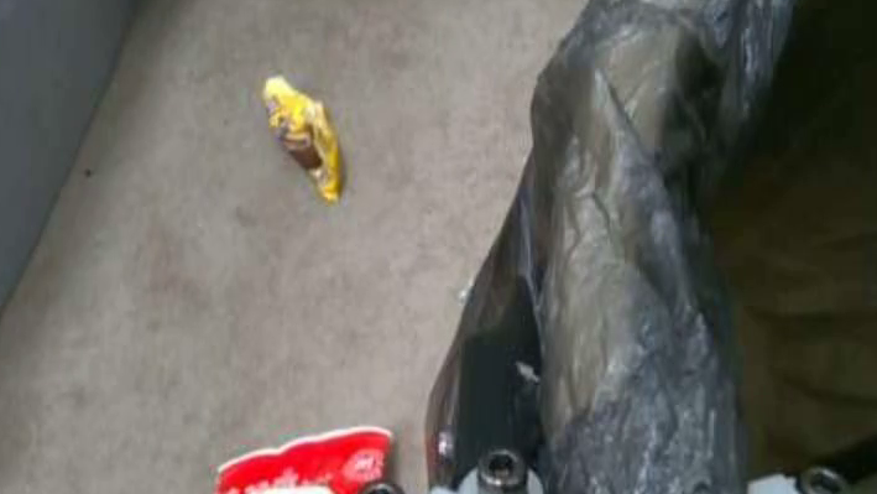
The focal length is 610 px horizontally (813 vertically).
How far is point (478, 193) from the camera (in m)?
0.766
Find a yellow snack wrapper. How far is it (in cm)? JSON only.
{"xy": [301, 125], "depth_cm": 81.3}
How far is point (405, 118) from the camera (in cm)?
85.0
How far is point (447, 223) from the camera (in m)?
0.746
